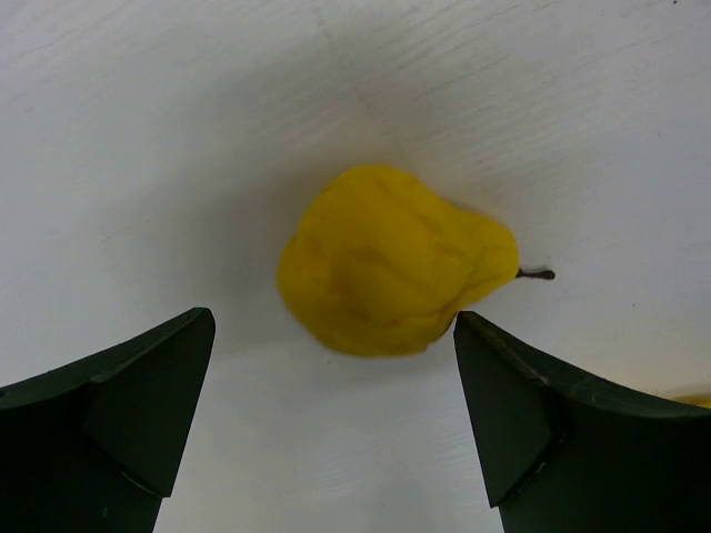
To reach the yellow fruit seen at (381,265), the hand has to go right.
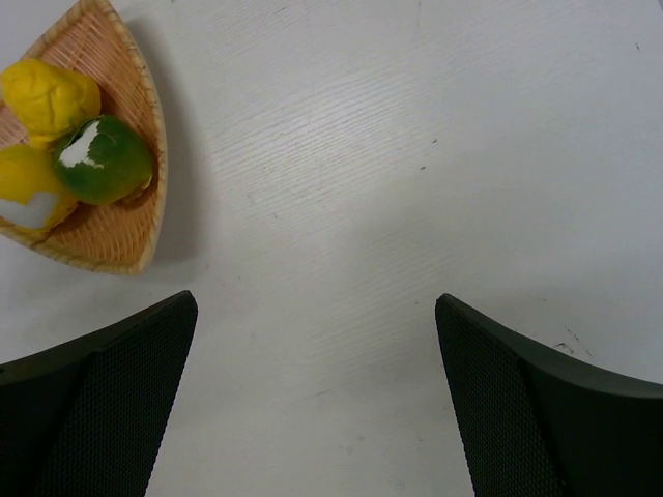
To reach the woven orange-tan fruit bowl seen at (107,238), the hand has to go left.
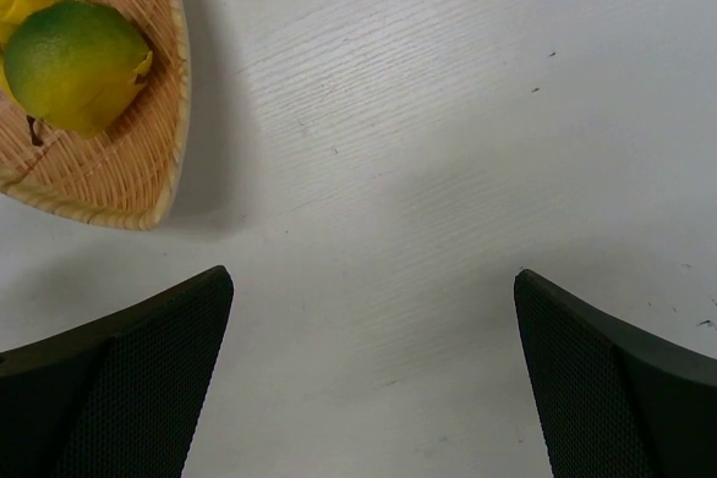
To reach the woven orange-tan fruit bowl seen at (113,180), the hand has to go left.
